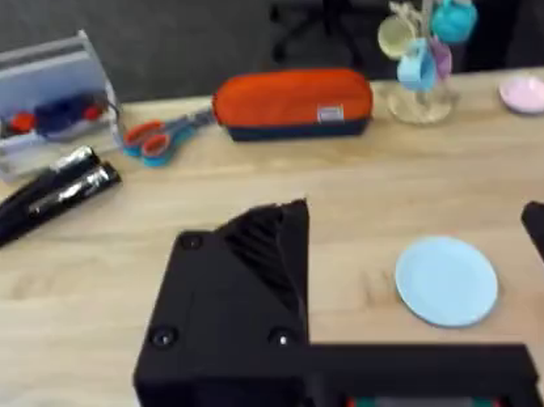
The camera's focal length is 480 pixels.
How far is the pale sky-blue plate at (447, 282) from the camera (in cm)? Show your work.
True size ≈ 11.4 cm
Opposite edges: (396, 282), (497, 282)
Apparent size = 497 − 396 = 101 px
Depth = focal length × true size ÷ apparent size = 480 × 11.4 ÷ 101 = 54.2 cm
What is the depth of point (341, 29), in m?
2.320
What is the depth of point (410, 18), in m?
0.661
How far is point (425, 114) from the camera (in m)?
0.740
